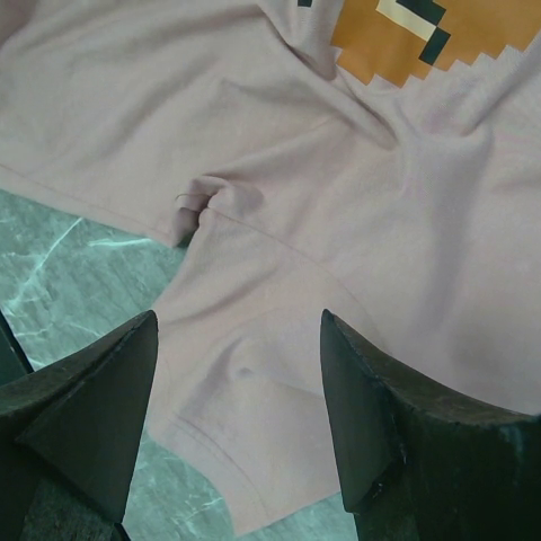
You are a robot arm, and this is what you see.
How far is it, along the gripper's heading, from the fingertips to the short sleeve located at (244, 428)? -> 1.8 centimeters
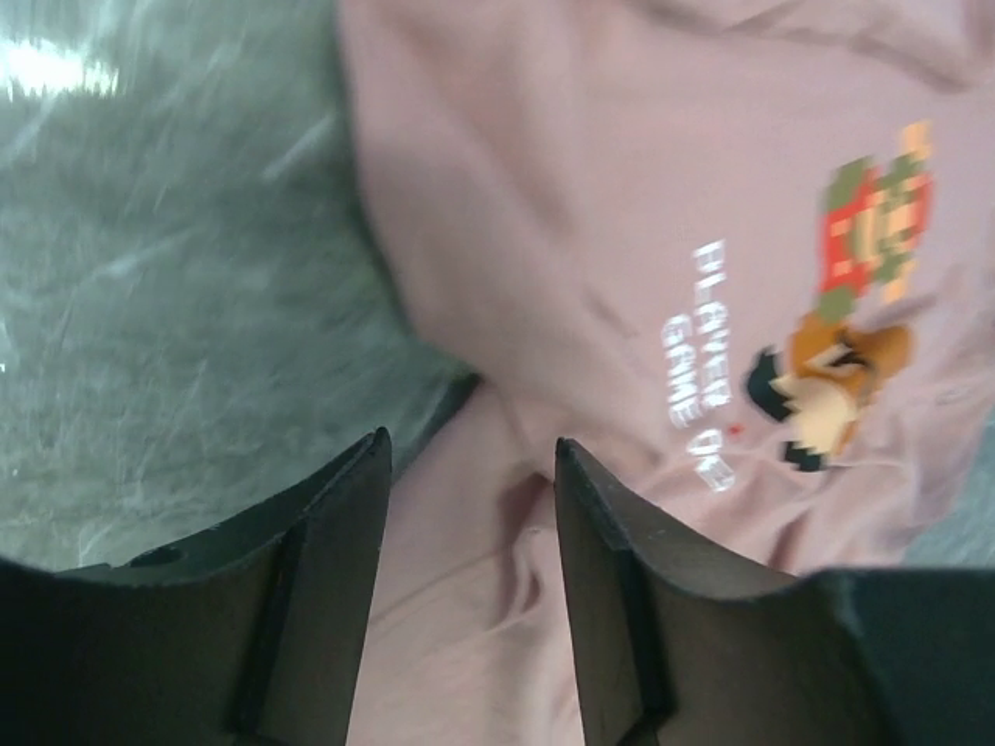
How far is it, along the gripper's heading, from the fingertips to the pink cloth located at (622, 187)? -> 10.9 centimeters
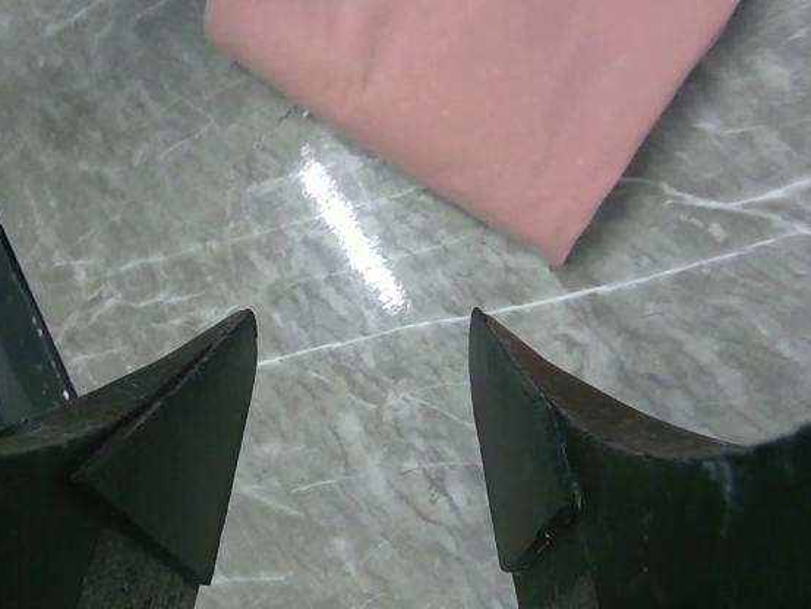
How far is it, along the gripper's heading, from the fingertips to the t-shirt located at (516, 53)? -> 17.8 centimeters
